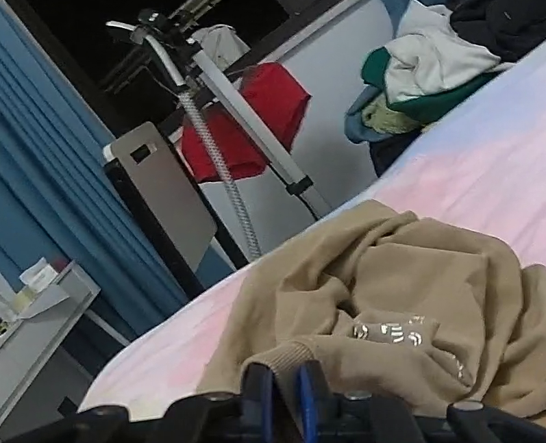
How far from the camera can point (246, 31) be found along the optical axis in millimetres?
2053

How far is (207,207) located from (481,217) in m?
1.063

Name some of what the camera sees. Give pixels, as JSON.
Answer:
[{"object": "beige sweatshirt", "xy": [416, 320]}]

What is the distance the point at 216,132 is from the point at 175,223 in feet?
1.066

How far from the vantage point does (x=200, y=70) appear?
1.219 m

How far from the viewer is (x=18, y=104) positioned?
1758mm

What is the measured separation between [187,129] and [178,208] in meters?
0.294

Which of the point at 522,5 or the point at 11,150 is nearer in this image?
the point at 522,5

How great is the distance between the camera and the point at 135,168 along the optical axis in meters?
1.136

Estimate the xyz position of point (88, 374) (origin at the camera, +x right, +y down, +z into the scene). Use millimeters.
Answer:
(-804, 656, 2032)

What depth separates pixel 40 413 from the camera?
1.733 meters

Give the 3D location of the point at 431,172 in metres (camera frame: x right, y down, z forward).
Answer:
(0.176, -0.056, 0.549)

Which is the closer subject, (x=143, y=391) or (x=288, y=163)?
(x=143, y=391)

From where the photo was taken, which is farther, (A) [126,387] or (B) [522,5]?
(B) [522,5]

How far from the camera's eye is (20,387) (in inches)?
53.03

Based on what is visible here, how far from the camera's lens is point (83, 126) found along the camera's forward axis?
5.840ft

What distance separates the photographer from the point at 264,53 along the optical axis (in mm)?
1690

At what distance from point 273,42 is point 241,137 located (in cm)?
51.6
